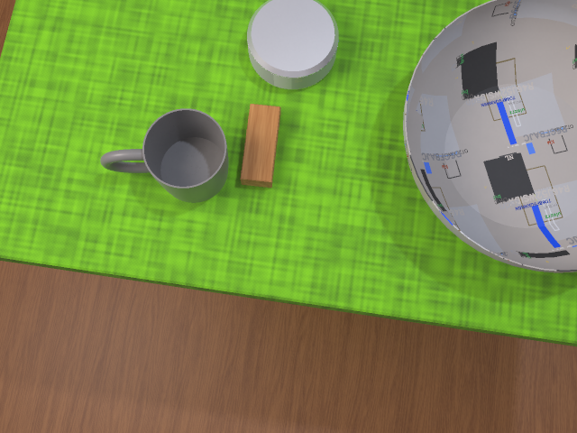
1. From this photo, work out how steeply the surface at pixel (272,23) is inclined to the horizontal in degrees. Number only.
0
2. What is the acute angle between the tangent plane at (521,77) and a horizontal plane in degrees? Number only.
35
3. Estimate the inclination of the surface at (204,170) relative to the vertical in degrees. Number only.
90
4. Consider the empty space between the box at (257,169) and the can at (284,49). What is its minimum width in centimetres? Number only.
2.5
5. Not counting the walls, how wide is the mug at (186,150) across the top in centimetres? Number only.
6.7
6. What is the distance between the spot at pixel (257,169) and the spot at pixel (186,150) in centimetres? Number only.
7.2
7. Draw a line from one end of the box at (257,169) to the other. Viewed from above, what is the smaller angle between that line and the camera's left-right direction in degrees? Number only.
84
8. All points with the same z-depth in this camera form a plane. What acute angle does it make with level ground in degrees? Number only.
13
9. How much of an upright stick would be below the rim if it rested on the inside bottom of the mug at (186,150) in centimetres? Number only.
5.8
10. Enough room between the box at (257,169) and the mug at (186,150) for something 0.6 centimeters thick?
yes
